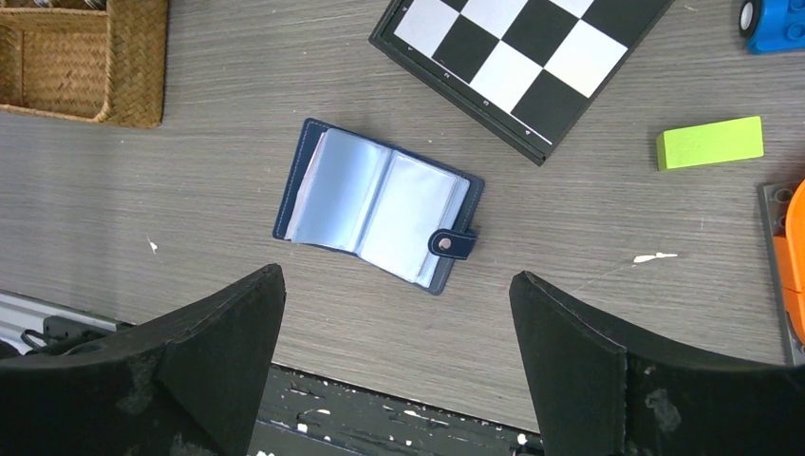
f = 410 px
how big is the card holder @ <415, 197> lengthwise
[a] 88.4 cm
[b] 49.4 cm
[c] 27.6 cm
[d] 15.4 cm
d
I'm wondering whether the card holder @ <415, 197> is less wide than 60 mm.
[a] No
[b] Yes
a
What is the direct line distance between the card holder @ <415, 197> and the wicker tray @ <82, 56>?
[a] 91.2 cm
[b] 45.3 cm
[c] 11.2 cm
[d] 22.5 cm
b
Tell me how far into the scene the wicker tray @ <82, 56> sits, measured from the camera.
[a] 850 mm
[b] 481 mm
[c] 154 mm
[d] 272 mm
b
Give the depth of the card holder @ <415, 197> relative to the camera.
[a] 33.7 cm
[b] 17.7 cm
a
